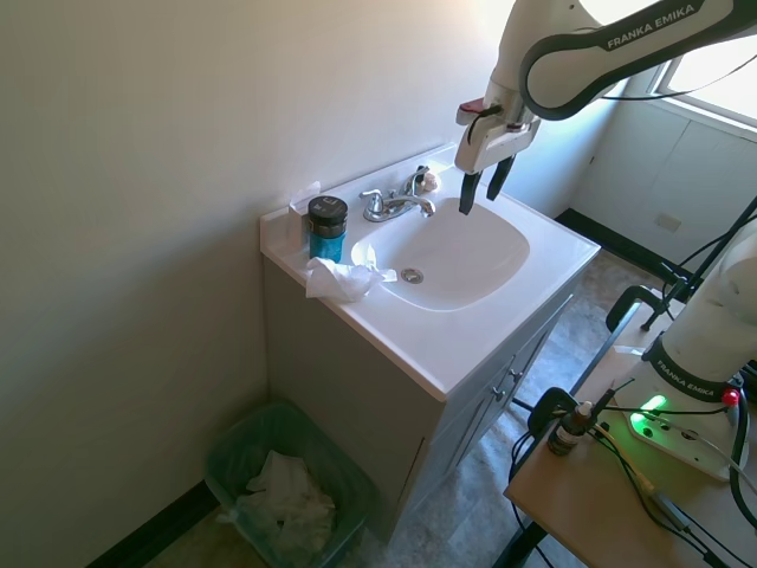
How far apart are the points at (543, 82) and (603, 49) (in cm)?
7.1
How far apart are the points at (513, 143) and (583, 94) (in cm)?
22.6
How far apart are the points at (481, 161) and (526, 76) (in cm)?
16.5
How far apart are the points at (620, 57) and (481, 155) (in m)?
0.235
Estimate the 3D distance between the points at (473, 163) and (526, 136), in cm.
15.6
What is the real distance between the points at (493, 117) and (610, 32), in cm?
21.2
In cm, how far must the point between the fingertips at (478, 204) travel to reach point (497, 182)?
5.3
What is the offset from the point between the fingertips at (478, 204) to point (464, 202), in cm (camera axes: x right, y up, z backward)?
-3.4, -0.5, 4.1
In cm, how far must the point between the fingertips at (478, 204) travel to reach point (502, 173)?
6.8
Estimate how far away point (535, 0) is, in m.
0.624
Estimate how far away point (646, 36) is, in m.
0.510
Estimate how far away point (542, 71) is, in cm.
57.2
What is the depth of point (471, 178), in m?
0.780
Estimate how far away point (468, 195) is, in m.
0.807
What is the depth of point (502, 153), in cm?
77.5
